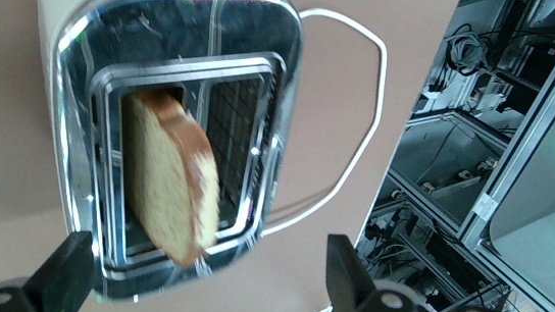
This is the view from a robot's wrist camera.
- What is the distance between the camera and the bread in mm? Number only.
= 229
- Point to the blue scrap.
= blue scrap not visible
